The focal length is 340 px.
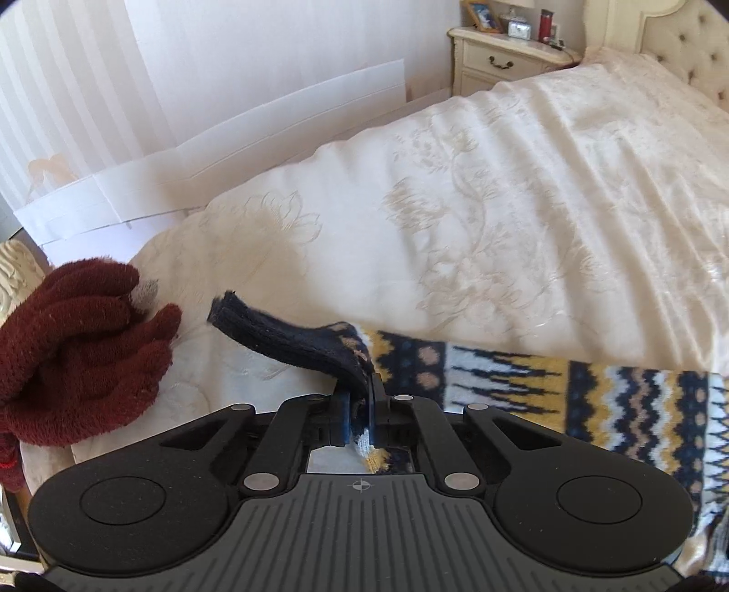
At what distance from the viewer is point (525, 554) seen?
0.040 metres

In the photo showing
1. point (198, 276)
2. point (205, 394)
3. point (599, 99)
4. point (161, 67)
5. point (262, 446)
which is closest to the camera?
point (262, 446)

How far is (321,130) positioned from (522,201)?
100.3cm

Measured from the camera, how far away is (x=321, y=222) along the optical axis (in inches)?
10.75

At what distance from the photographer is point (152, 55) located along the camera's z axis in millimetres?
574

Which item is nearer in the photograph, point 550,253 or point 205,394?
point 205,394

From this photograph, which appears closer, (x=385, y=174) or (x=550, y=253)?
(x=550, y=253)

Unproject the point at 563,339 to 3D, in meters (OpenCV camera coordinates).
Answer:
(0.154, 0.026, 0.223)

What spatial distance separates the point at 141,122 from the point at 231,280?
0.816 meters

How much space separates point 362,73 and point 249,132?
1.601 feet

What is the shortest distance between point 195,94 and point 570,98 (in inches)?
36.74

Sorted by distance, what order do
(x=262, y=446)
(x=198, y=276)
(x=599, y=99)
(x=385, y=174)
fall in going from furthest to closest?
(x=599, y=99)
(x=385, y=174)
(x=198, y=276)
(x=262, y=446)

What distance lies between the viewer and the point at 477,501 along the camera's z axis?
5.4cm

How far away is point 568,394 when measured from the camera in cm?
19.7

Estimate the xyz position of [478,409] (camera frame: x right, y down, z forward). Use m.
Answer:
(0.035, 0.031, 0.093)

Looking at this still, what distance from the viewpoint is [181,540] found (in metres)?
0.041

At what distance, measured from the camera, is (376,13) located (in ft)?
2.959

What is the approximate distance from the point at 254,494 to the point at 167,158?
1.024 m

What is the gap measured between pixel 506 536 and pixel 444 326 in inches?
7.69

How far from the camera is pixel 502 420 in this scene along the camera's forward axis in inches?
3.42

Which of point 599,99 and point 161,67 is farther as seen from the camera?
point 161,67

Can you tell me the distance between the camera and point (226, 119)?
85.2 centimetres

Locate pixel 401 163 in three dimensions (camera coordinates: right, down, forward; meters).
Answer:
(0.039, -0.135, 0.304)
